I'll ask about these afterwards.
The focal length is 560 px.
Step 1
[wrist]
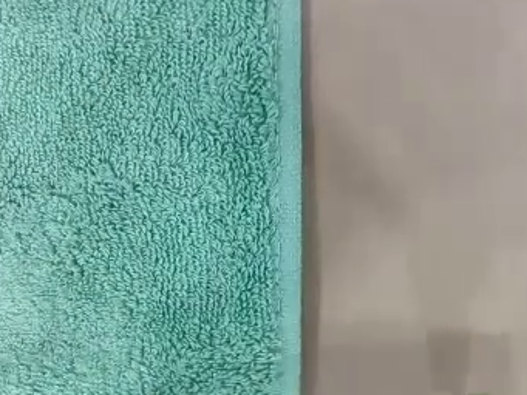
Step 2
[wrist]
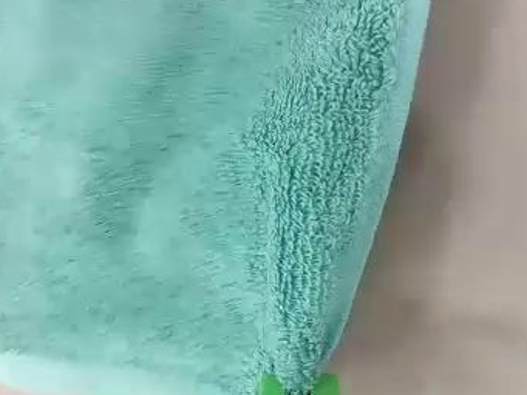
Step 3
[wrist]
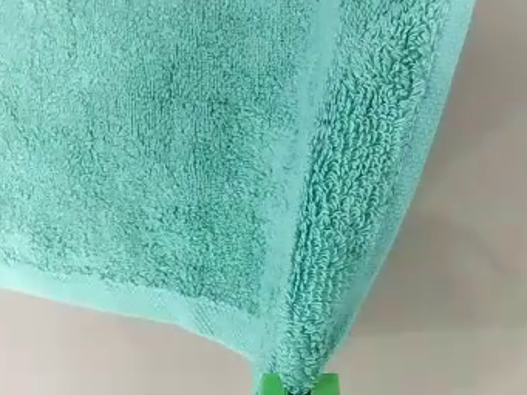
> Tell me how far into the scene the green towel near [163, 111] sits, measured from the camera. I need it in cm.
24.7
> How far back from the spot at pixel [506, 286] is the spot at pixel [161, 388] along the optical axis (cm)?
7.7
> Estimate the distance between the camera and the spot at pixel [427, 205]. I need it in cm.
22.0
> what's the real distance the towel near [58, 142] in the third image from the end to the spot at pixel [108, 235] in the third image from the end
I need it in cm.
2.9
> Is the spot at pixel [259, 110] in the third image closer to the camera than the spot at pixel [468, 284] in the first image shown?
No.
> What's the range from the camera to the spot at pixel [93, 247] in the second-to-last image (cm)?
18.4
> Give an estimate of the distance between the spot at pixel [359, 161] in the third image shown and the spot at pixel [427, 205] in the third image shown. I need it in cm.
9.6
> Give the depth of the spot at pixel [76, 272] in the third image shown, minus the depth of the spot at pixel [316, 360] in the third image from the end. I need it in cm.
14.0
